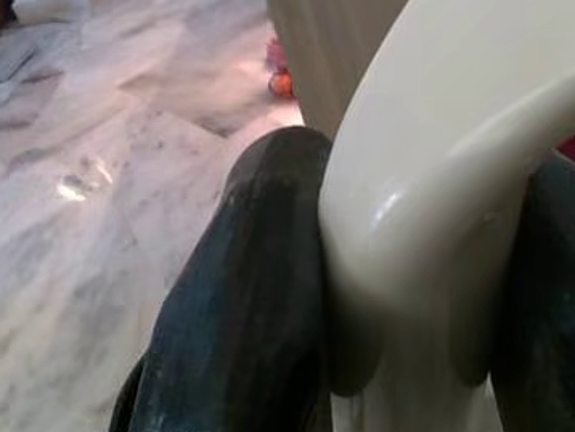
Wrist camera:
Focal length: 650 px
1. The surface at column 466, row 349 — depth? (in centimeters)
7.0 cm
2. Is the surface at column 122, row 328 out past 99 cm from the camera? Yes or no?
yes
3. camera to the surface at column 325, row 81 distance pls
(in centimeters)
99.1 cm
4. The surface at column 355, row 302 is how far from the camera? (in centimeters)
6.4 cm
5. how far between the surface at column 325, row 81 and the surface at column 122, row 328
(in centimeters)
60.6 cm
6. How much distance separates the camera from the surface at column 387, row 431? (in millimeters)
83 mm
